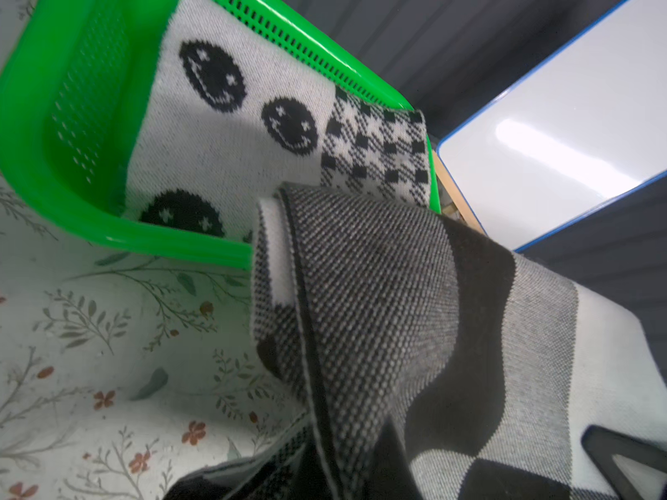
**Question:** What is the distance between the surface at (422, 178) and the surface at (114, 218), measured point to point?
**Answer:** 0.288 m

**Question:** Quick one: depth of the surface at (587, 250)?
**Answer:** 0.561 m

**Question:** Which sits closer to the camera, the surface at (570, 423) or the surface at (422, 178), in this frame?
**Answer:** The surface at (570, 423)

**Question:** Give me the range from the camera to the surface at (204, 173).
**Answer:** 0.240 m

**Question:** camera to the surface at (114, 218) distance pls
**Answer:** 0.163 m

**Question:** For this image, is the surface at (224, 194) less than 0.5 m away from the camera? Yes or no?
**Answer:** Yes

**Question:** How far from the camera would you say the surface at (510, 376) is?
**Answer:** 0.177 m

